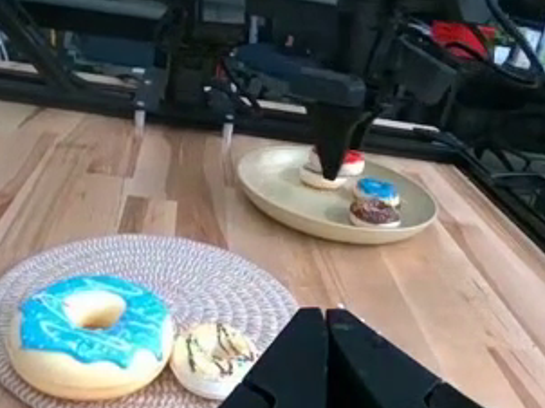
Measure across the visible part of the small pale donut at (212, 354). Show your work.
Real size ~ 4.3 cm
Opposite edges: (187, 389), (233, 327)
Size in pixels = sqrt((233 - 187)**2 + (389 - 327)**2) = 77 px
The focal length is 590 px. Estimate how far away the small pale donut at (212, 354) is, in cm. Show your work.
Distance = focal length * real size / size in pixels = 590 * 4.3 / 77 = 32.9 cm
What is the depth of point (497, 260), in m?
0.548
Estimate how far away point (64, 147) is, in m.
0.603
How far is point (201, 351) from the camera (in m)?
0.315
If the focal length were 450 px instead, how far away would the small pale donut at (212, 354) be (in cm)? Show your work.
Distance = focal length * real size / size in pixels = 450 * 4.3 / 77 = 25.1 cm
